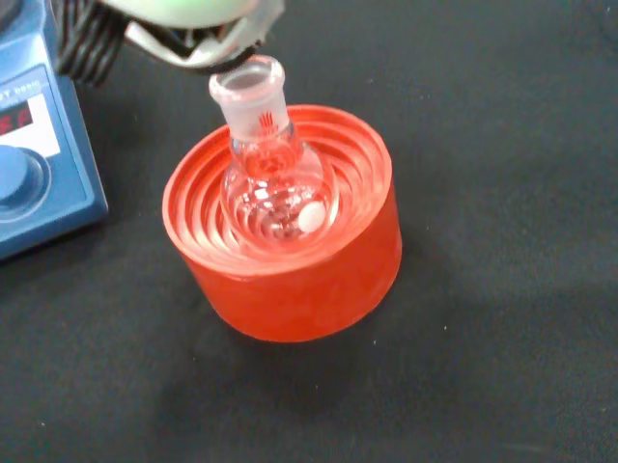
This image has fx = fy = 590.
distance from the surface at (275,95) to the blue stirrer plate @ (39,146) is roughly 6.3 inches
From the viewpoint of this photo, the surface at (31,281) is 11.6 inches away.
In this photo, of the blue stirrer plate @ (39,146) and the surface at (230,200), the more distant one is the blue stirrer plate @ (39,146).
